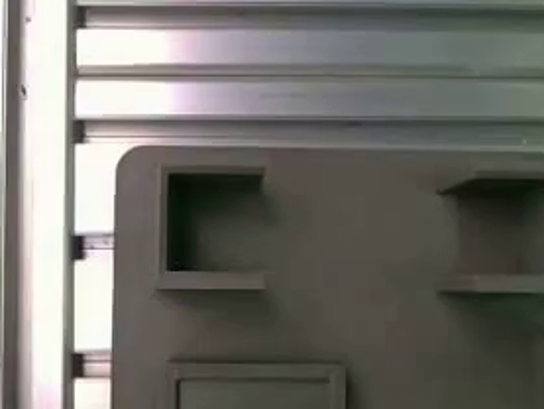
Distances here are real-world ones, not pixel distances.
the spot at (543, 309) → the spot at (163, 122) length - 14.4 cm
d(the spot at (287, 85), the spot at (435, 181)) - 6.0 cm
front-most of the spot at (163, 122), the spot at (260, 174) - The spot at (260, 174)
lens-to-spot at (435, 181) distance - 26.7 cm
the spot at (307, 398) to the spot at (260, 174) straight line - 7.4 cm
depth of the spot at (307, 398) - 24.5 cm
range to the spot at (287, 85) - 27.4 cm
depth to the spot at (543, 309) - 26.6 cm
